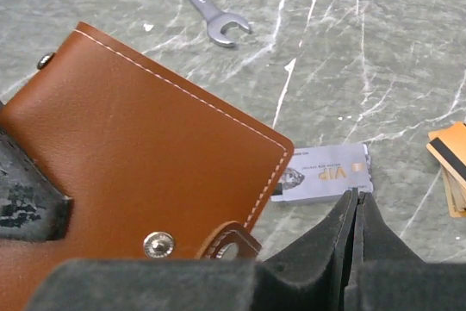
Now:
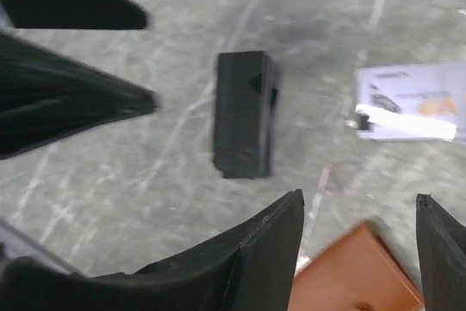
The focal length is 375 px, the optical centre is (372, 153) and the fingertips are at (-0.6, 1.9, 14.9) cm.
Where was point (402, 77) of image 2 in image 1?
[303, 155]
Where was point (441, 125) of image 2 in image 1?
[336, 186]
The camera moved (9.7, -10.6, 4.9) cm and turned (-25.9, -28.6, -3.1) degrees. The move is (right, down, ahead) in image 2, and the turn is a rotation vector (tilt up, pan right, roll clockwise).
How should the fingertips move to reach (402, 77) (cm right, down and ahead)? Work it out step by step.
In image 1: (303, 155)
Lens distortion: small
With the camera's turn undone = (303, 155) rotated by (25.9, 28.6, 3.1) degrees = (507, -33)
Disparity in y = -33 - 77 = -110 px
Pixels from centre = -33 - 153 = -186 px
Depth = (focal length × move down - pixels from centre × move ahead) / disparity = (375 × (-10.6) - (-186) × 4.9) / (-110) = (-3975 - (-911.4)) / (-110) = -3063.6 / (-110) = 27.9 cm
Right of the camera = (x - centre x) × depth / focal length = (402 - 372) × 27.9 / 375 = 2.2 cm
Down from the camera = (y - centre y) × depth / focal length = (77 - 153) × 27.9 / 375 = -5.7 cm
From the fingertips = (right, down, depth) - fingertips = (2.2, -5.7, 27.9) - (-0.6, 1.9, 14.9) = (2.8, -7.6, 13.0) cm
Between the fingers? no
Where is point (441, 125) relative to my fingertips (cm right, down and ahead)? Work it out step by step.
In image 1: (336, 186)
Lens distortion: small
With the camera's turn undone = (336, 186) rotated by (25.9, 28.6, 3.1) degrees = (543, 5)
Disparity in y = 5 - 125 = -120 px
Pixels from centre = 5 - 153 = -148 px
Depth = (focal length × move down - pixels from centre × move ahead) / disparity = (375 × (-10.6) - (-148) × 4.9) / (-120) = (-3975 - (-725.2)) / (-120) = -3249.8 / (-120) = 27.1 cm
Right of the camera = (x - centre x) × depth / focal length = (441 - 372) × 27.1 / 375 = 5.0 cm
Down from the camera = (y - centre y) × depth / focal length = (125 - 153) × 27.1 / 375 = -2.0 cm
From the fingertips = (right, down, depth) - fingertips = (5.0, -2.0, 27.1) - (-0.6, 1.9, 14.9) = (5.6, -3.9, 12.2) cm
Between the fingers? no
